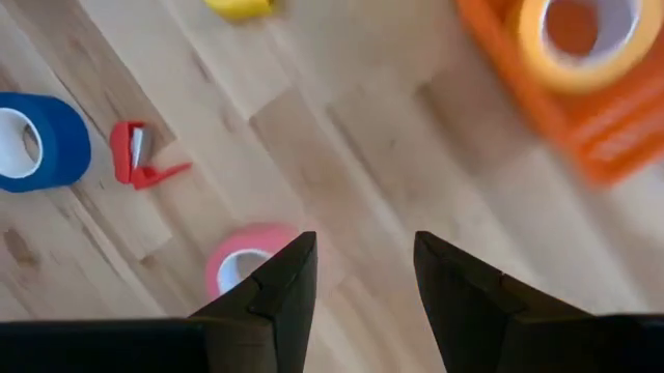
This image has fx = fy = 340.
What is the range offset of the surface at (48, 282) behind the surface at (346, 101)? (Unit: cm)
Estimated 4.8 cm.
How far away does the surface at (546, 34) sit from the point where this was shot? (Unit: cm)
Close to 17.6 cm.
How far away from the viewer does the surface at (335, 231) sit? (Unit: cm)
Close to 21.3 cm.
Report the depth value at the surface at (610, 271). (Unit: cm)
Looks like 19.6 cm.
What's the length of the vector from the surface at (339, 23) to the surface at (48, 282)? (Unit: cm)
It's about 27.8 cm.
